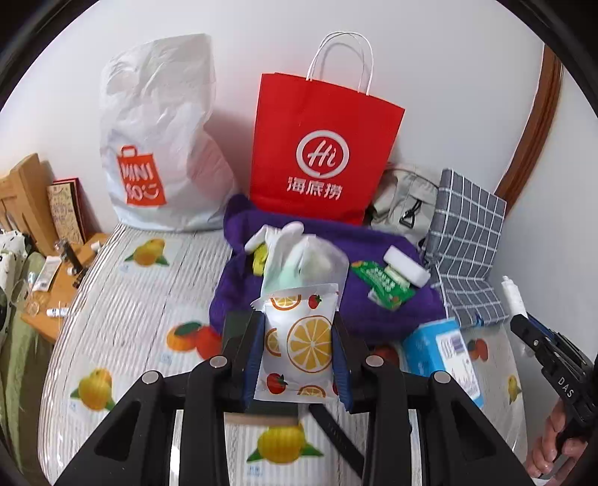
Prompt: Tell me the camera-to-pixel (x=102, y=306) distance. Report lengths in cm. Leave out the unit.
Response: 25.0

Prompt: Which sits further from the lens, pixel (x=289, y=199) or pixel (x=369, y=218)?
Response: pixel (x=369, y=218)

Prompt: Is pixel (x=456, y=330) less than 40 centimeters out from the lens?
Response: Yes

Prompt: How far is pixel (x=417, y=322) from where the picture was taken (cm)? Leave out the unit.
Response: 29.3

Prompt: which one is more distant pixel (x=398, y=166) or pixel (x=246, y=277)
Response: pixel (x=398, y=166)

